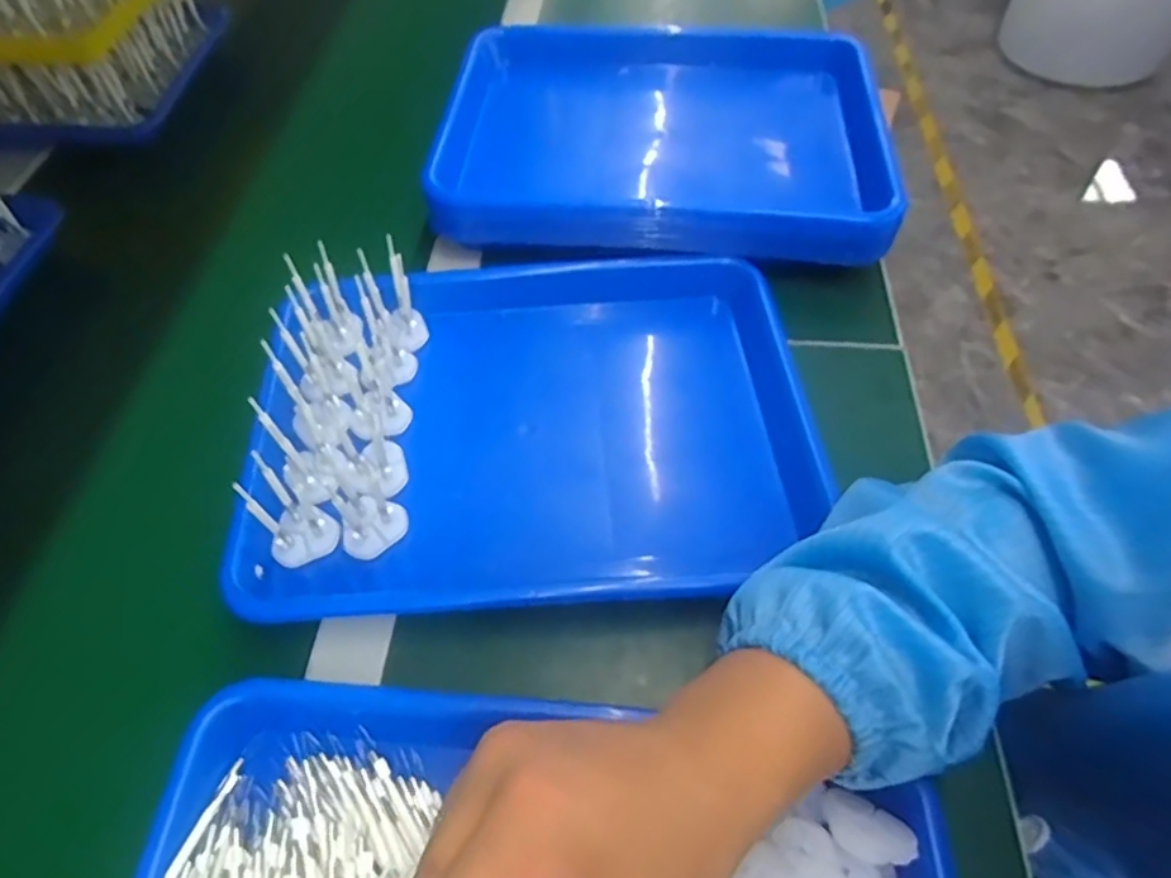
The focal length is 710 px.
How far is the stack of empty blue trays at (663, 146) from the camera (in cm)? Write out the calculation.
Edge pixels: (425, 164), (905, 192)
True size ≈ 38.4 cm
Size in pixels = √((905 - 425)² + (192 - 164)²) = 481 px
Distance = focal length × true size / size in pixels = 710 × 38.4 / 481 = 56.7 cm
